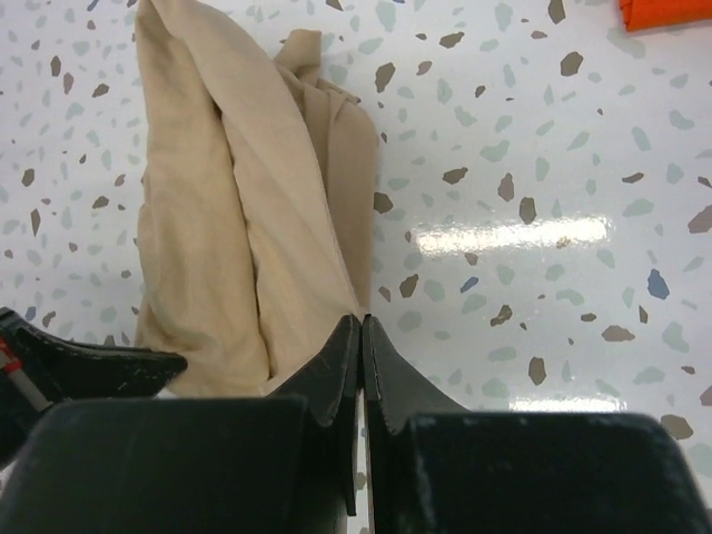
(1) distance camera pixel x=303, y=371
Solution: approximately 0.095 m
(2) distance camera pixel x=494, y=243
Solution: approximately 0.330 m
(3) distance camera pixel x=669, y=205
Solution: approximately 0.304 m
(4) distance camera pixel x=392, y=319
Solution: approximately 0.346 m
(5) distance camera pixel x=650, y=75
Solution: approximately 0.308 m
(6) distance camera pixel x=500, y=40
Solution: approximately 0.331 m
